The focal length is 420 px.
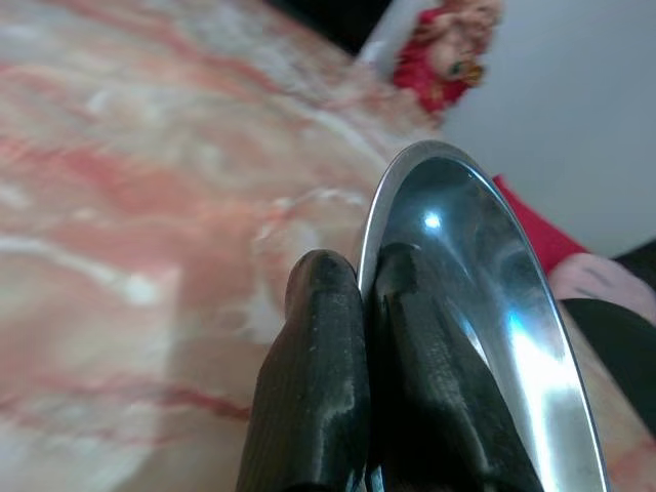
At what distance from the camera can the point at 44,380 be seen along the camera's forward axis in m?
0.139

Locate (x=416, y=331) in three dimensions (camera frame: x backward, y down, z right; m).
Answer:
(-0.066, 0.013, 0.013)

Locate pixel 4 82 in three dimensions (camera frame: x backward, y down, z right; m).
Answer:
(-0.224, -0.090, -0.178)

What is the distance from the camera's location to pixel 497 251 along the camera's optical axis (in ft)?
0.695

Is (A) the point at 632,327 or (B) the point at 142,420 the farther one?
(A) the point at 632,327

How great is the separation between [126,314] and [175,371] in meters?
0.032

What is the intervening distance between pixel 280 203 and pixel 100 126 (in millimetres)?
120

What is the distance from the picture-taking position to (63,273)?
0.169 metres

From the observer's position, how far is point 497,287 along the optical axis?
21.6cm

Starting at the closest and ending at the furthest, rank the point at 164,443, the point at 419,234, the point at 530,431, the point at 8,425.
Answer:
the point at 8,425 → the point at 164,443 → the point at 419,234 → the point at 530,431

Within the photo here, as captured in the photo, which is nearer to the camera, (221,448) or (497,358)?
(221,448)

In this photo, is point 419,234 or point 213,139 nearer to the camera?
point 419,234

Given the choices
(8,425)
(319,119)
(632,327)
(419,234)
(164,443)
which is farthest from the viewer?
(632,327)

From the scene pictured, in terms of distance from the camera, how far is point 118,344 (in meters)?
0.162

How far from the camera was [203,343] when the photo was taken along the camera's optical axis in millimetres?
185

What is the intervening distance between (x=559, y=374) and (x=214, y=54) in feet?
1.338

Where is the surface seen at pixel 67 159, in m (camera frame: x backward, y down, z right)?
(-0.211, -0.045, -0.136)

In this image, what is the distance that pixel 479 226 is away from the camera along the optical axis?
7.96 inches

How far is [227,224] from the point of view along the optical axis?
0.248 m

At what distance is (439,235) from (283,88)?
0.337 m

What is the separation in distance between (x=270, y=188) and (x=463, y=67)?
49.95 inches

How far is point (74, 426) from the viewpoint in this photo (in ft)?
0.444

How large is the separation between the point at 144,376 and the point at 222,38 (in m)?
0.423
